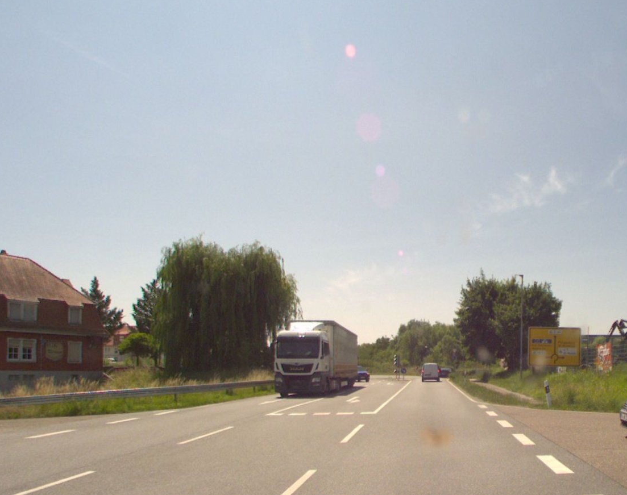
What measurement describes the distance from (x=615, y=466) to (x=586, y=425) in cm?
499

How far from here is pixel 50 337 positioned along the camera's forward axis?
5695 cm

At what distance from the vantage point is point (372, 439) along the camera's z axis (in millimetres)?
10754

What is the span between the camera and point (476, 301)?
5519 centimetres

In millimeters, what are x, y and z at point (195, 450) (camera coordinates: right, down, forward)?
(-2120, 3674, 10204)

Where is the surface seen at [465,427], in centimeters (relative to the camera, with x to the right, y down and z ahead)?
(356, 411, 1212)

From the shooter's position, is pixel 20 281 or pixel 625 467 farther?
pixel 20 281

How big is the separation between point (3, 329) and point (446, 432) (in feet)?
169

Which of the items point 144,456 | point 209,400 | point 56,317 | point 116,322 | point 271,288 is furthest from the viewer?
point 116,322

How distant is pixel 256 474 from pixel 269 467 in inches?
23.9

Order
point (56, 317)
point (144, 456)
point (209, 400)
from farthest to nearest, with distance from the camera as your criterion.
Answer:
point (56, 317) → point (209, 400) → point (144, 456)

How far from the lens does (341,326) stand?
3341 cm

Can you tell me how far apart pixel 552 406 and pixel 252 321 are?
39623 mm

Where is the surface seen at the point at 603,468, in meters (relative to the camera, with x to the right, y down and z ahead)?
(4.00, 2.96, 6.67)

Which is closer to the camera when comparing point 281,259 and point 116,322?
point 281,259

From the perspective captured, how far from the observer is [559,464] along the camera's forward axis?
7179mm

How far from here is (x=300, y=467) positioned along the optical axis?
798cm

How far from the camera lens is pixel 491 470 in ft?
23.1

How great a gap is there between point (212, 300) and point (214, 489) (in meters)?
47.8

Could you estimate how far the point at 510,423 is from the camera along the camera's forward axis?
12548 millimetres

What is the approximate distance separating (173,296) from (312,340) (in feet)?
101

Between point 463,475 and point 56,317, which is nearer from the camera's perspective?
point 463,475

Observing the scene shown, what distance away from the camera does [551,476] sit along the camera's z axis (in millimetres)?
6391
